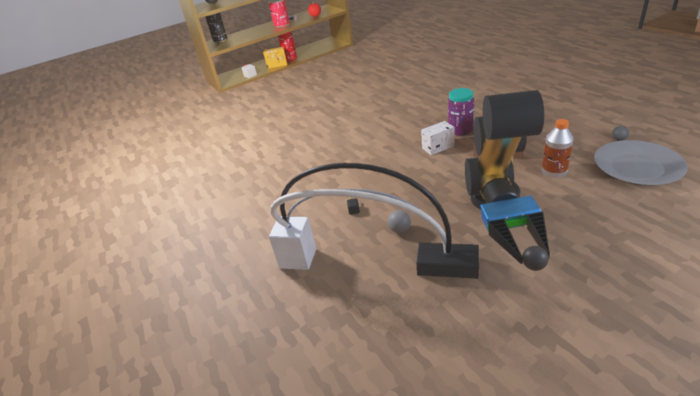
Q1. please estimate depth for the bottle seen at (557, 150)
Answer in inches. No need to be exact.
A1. about 45 inches

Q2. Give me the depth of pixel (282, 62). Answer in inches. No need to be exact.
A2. about 82 inches

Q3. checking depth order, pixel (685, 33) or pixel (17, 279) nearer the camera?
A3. pixel (17, 279)

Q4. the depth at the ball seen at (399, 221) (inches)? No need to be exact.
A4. about 42 inches

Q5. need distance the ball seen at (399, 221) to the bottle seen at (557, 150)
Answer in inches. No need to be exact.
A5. about 18 inches

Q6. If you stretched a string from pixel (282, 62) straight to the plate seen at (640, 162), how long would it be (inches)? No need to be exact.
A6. about 59 inches

